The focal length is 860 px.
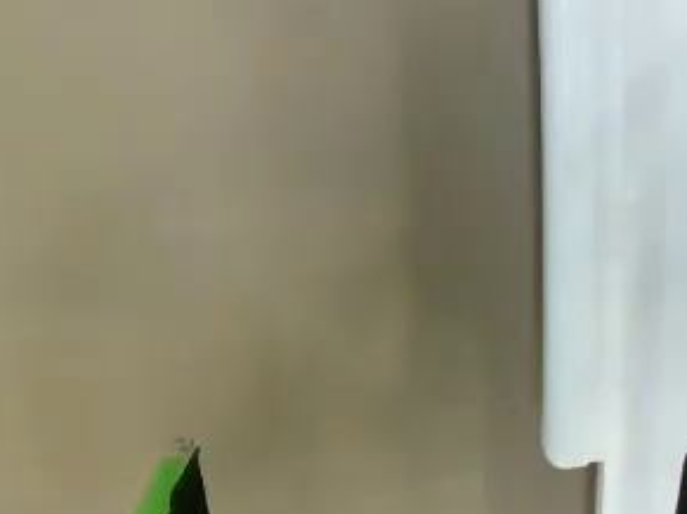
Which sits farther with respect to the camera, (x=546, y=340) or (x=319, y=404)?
(x=319, y=404)

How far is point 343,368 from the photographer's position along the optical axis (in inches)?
9.13

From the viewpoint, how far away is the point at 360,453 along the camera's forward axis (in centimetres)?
23.8

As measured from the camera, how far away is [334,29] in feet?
0.684

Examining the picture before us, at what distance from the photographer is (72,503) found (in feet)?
0.835

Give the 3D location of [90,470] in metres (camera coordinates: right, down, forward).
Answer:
(-0.078, 0.065, 0.250)

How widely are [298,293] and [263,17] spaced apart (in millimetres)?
73

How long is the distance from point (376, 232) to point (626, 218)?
0.210ft

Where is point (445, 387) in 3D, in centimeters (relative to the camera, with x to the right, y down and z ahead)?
(2.7, 3.6, 23.0)

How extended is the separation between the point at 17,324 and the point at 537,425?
0.152 meters

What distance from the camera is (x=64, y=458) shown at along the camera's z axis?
250mm

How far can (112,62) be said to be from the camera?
217 millimetres

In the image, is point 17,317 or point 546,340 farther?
point 17,317

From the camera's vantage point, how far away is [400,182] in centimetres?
21.7

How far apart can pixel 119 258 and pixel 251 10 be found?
76mm

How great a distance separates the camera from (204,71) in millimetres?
215

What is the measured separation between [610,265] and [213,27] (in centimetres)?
11.5

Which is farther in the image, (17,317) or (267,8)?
(17,317)

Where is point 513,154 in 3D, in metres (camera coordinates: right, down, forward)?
(0.043, -0.026, 0.212)

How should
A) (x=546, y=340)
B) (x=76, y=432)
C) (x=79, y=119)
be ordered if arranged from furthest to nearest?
(x=76, y=432) → (x=79, y=119) → (x=546, y=340)

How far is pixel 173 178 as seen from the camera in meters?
0.223

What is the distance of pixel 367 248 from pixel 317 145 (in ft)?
0.098

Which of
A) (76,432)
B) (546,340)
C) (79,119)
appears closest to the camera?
(546,340)
